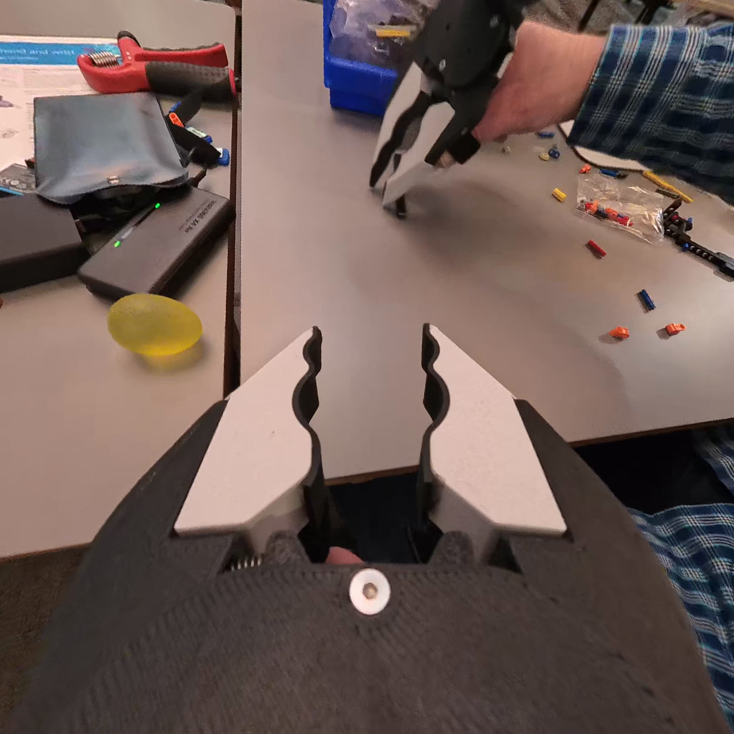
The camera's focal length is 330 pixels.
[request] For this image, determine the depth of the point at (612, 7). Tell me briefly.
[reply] About 115.8 inches from the camera.
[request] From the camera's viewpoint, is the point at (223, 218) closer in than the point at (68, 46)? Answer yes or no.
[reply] yes
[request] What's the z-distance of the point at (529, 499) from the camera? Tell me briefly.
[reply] The point at (529, 499) sits about 2.6 inches away.
